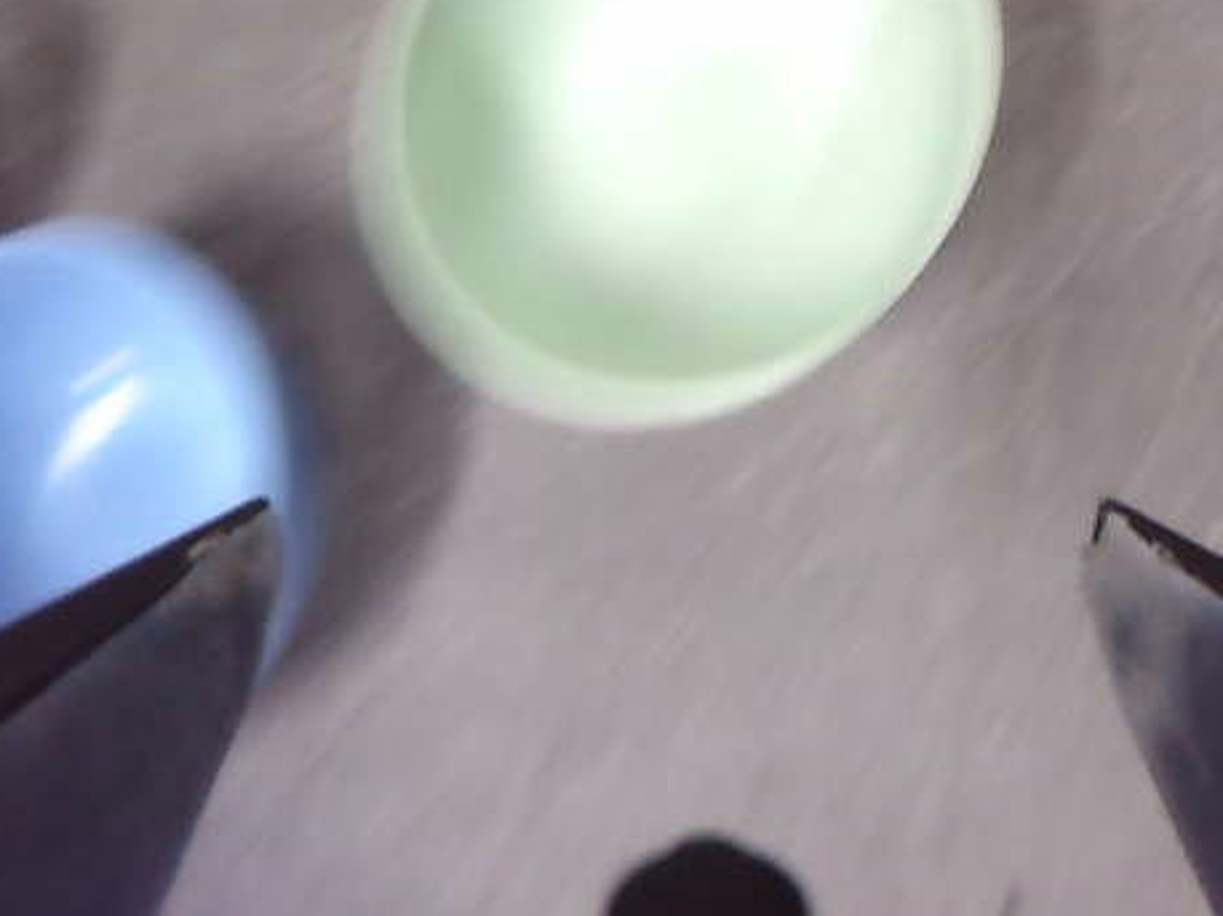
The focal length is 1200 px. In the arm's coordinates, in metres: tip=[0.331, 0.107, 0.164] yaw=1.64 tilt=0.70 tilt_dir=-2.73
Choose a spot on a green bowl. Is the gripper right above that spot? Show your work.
Green bowl: at (682, 81)
Going straight down, the gripper lands at: (860, 591)
Offset right in the image ≈ -0.039 m
Offset up in the image ≈ 0.125 m
Image right, in the arm's axes = (cos(yaw), sin(yaw)) = (cos(1.64), sin(1.64)) = (-0.069, 0.998)
Image up, in the arm's axes = (-sin(yaw), cos(yaw)) = (-0.998, -0.069)
Move = offset right × image right + offset up × image up = -0.039 × (-0.069, 0.998) + 0.125 × (-0.998, -0.069) = (-0.122, -0.048) m
New position = tip + move = (0.331, 0.107) + (-0.122, -0.048) = (0.209, 0.059) m
Distance to move = √((-0.122)² + (-0.048)²) = 0.131 m
Lined up (within 0.02 m)? 0.131 ≥ 0.02, so no
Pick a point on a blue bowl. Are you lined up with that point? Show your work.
Blue bowl: at (65, 401)
Going straight down, the gripper lands at: (860, 591)
Offset right in the image ≈ -0.214 m
Offset up in the image ≈ 0.050 m
Image right, in the arm's axes = (cos(yaw), sin(yaw)) = (cos(1.64), sin(1.64)) = (-0.069, 0.998)
Image up, in the arm's axes = (-sin(yaw), cos(yaw)) = (-0.998, -0.069)
Move = offset right × image right + offset up × image up = -0.214 × (-0.069, 0.998) + 0.050 × (-0.998, -0.069) = (-0.035, -0.217) m
New position = tip + move = (0.331, 0.107) + (-0.035, -0.217) = (0.296, -0.110) m
Distance to move = √((-0.035)² + (-0.217)²) = 0.220 m
Lined up (within 0.02 m)? 0.220 ≥ 0.02, so no
